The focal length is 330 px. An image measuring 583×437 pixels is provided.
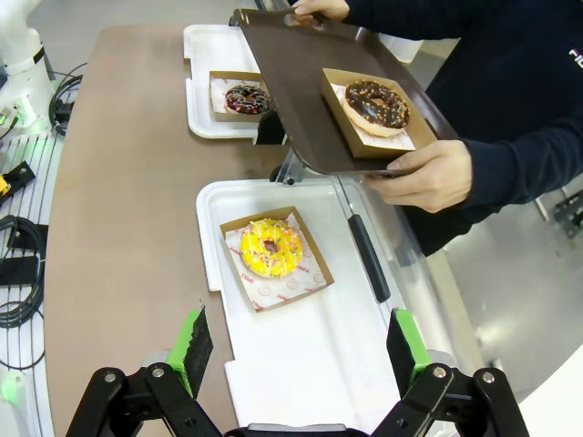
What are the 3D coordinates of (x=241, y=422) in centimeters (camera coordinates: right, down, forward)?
(-6.3, 24.7, 36.1)

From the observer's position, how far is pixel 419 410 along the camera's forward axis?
0.236 feet

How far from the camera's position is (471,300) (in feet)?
5.79

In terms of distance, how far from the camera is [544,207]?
2555 millimetres

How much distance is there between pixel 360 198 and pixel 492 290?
5.896 ft

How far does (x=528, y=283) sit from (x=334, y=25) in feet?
7.76

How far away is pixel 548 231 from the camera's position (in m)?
2.42

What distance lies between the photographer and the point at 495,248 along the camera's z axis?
2.07 meters

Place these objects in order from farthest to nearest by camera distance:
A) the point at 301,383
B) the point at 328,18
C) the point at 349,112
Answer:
the point at 328,18, the point at 301,383, the point at 349,112

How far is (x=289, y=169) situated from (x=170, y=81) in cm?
38.6

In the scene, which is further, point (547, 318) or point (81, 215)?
point (547, 318)

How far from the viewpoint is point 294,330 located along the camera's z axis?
45.4cm

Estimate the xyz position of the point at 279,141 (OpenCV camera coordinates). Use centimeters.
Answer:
(-2.5, -16.6, 63.1)

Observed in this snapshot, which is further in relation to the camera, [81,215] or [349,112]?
[81,215]

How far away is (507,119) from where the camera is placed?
0.45 meters

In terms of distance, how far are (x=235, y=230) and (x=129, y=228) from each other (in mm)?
167

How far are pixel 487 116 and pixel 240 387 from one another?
0.57m

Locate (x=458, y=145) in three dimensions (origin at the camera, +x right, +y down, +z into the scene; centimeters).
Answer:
(18.8, -9.1, 33.2)

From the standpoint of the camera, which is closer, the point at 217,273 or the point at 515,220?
the point at 217,273

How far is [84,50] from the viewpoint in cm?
171.7

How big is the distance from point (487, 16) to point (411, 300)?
0.53 m

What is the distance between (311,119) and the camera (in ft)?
1.32

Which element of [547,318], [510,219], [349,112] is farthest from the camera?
[510,219]
